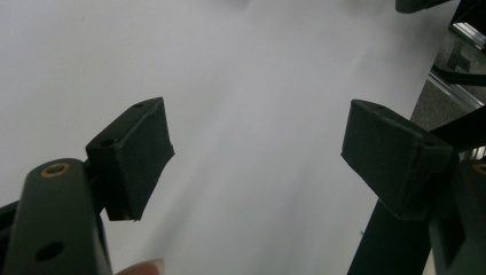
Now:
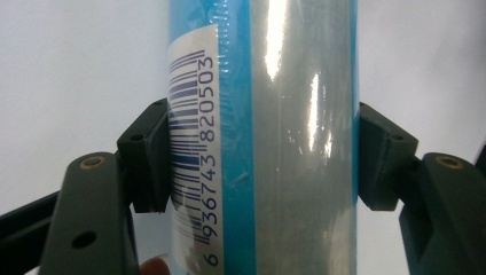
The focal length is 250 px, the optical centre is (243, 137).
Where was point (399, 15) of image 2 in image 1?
[333, 21]
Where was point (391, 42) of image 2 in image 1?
[329, 36]
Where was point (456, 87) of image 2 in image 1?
[385, 69]
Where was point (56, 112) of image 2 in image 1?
[116, 50]
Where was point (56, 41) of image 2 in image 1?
[123, 16]
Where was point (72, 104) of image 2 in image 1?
[126, 46]
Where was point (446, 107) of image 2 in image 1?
[379, 81]
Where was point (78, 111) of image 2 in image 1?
[128, 50]
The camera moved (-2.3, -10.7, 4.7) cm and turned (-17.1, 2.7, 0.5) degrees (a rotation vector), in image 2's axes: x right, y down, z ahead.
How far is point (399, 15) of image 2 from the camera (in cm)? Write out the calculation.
In image 1: (333, 21)
Lens distortion: small
With the camera's turn undone = (333, 21) rotated by (17.1, -2.7, -0.5) degrees = (336, -86)
Parallax in y = -86 - 15 = -101 px
Pixels from centre = -86 - 137 = -223 px
Depth = (focal length * move down - pixels from centre * move ahead) / parallax = (250 * (-10.7) - (-223) * 4.7) / (-101) = (-2675 - (-1048.1)) / (-101) = -1626.9 / (-101) = 16.1 cm
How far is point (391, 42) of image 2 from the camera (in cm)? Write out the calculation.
In image 1: (329, 36)
Lens distortion: small
With the camera's turn undone = (329, 36) rotated by (17.1, -2.7, -0.5) degrees = (330, -64)
Parallax in y = -64 - 42 = -106 px
Pixels from centre = -64 - 137 = -201 px
Depth = (focal length * move down - pixels from centre * move ahead) / parallax = (250 * (-10.7) - (-201) * 4.7) / (-106) = (-2675 - (-944.7)) / (-106) = -1730.3 / (-106) = 16.3 cm
